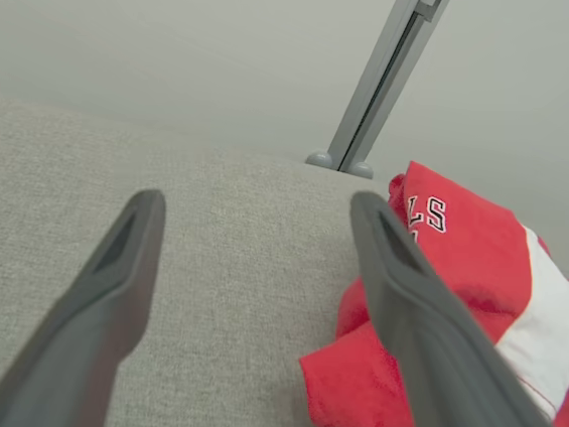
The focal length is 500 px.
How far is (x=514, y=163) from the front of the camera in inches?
31.06

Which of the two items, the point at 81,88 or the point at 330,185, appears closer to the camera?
the point at 330,185

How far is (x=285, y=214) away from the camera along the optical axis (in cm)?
34.3

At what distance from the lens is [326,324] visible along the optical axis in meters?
0.269

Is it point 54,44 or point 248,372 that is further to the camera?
point 54,44

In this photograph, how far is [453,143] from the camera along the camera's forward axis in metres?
0.761

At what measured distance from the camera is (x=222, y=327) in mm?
245

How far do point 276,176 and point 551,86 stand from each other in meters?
0.538

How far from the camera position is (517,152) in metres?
0.777

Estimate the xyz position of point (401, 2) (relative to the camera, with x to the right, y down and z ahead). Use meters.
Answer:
(0.152, -0.274, 0.625)

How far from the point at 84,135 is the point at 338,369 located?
24.9 cm

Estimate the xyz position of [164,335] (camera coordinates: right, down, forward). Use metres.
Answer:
(-0.054, 0.056, 0.230)

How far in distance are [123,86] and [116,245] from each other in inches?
24.68

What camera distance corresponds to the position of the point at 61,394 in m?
0.064

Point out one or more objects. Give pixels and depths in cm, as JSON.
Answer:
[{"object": "garment", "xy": [486, 268], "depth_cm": 22.1}]

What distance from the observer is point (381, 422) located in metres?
0.188

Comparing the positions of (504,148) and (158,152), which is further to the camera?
(504,148)

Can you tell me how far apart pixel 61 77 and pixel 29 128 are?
1.186ft
